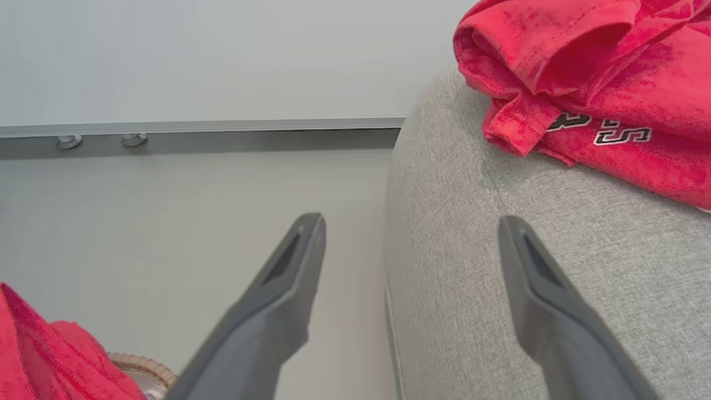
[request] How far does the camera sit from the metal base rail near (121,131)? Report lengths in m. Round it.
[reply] 0.69 m
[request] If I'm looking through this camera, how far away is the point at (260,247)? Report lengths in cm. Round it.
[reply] 61 cm
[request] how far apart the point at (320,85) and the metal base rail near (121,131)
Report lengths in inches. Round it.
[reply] 12 in
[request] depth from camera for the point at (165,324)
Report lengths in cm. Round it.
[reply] 54 cm
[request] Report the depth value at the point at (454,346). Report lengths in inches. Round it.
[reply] 9 in
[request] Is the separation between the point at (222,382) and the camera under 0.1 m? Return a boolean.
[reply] true
